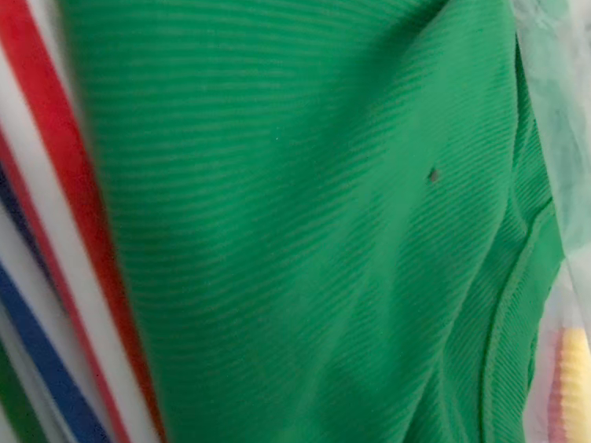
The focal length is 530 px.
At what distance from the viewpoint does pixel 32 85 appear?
0.231ft

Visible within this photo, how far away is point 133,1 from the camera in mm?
71

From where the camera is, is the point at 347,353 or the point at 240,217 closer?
the point at 240,217

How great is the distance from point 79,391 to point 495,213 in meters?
0.115

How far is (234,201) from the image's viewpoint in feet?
0.272

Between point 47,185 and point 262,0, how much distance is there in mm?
42

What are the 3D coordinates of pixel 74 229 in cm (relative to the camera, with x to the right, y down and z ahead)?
(-3.2, 0.1, 7.6)

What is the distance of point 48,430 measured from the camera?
0.094m

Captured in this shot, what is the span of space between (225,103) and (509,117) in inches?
4.31

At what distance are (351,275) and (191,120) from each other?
4.4cm

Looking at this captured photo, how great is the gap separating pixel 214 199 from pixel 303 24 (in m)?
0.033

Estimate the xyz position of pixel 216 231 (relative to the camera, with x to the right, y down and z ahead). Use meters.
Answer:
(-0.012, 0.001, 0.081)

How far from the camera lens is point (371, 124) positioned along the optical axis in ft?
0.336

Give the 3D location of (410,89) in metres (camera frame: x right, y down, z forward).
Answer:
(0.024, -0.025, 0.109)

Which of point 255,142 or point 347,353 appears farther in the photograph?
point 347,353

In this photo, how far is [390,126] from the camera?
105 millimetres

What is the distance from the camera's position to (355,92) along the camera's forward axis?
103 millimetres

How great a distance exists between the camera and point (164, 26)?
0.073 m

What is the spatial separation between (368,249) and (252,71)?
0.042 metres

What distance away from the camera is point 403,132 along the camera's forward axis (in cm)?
10.9
